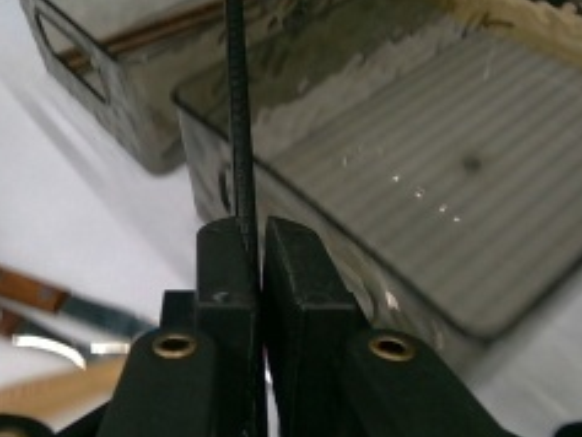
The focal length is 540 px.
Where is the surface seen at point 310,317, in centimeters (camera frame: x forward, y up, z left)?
(7.2, -1.3, -0.2)

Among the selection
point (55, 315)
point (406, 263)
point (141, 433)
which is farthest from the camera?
point (406, 263)

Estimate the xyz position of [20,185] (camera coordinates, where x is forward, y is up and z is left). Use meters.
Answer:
(0.289, 0.019, 0.156)

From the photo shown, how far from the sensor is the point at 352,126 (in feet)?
1.041

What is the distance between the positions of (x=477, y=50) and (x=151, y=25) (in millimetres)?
220

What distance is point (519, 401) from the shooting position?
22.0cm

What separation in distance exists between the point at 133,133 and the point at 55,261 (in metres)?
0.079

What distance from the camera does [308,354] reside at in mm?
74

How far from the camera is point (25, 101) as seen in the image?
33.6cm

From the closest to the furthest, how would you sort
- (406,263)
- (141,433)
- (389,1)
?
(141,433), (406,263), (389,1)

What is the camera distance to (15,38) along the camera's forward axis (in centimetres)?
38.6

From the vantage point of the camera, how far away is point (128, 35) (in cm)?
36.9

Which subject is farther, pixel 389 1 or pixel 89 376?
pixel 389 1

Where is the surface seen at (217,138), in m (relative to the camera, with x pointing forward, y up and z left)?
(0.203, 0.031, 0.029)

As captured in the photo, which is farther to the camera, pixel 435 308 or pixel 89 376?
pixel 89 376

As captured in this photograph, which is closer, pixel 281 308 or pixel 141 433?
pixel 141 433

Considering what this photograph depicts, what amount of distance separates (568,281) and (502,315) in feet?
0.259

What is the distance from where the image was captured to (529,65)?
1.161 ft

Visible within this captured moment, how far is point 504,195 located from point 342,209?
79 millimetres

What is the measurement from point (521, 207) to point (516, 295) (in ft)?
0.172

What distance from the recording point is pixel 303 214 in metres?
0.188

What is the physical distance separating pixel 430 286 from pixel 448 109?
0.124 metres

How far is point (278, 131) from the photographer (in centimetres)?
29.1
